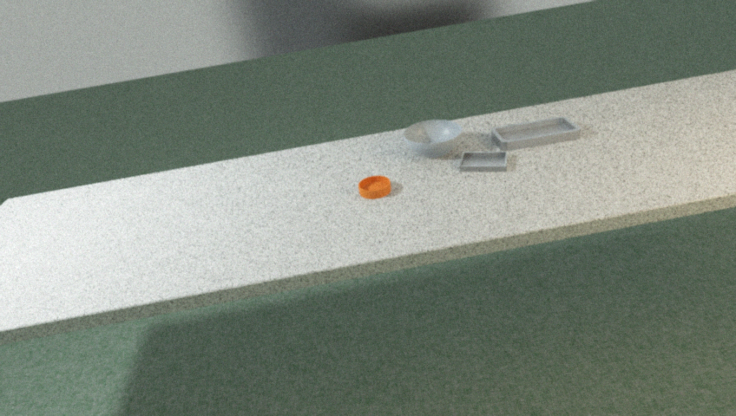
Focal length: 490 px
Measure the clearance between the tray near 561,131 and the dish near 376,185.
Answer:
265 mm
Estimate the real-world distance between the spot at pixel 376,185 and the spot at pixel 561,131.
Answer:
433 mm
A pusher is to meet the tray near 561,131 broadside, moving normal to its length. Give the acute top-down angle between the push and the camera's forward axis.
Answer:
5 degrees
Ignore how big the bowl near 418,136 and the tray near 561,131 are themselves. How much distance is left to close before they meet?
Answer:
76 mm
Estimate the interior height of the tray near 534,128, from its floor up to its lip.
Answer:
12 mm
